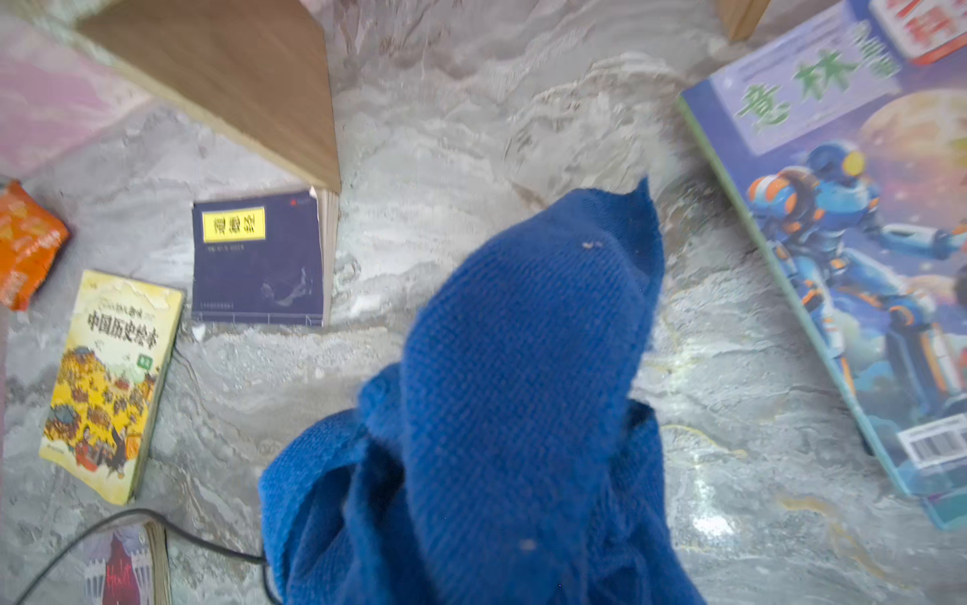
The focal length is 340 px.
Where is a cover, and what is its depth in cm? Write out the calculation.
Position in the image: (257, 236)
Edge pixels: (258, 322), (260, 197)
Size in the image = sqrt((260 - 258)^2 + (322 - 197)^2) = 125 px
True size: about 13.1 cm
Distance from the camera = focal length * true size / size in the image = 340 * 13.1 / 125 = 35.6 cm
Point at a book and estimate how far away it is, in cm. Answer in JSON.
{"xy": [98, 423], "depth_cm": 42.4}
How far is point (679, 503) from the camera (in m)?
0.249
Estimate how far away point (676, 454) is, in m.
0.254
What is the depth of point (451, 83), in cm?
35.7
